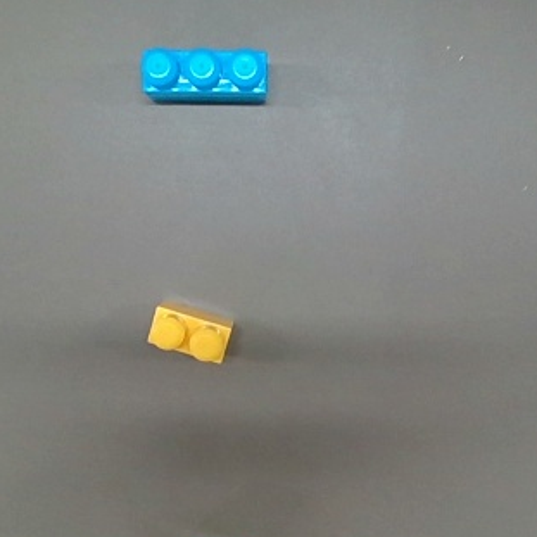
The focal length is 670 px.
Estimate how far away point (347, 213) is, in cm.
56.0
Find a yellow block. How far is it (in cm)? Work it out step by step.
Location: (192, 332)
Edges: (152, 321), (227, 343)
Apparent size = √((227 − 152)² + (343 − 321)²) = 78 px
Real size ≈ 6.1 cm
Distance = focal length × real size / apparent size = 670 × 6.1 / 78 = 52.4 cm
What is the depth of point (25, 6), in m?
0.536
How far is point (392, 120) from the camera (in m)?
0.549
